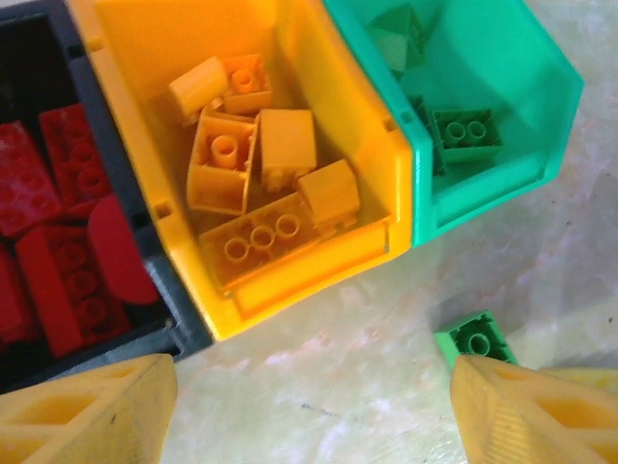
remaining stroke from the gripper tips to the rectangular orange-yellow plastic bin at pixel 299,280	0.092 m
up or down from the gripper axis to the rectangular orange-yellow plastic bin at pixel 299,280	down
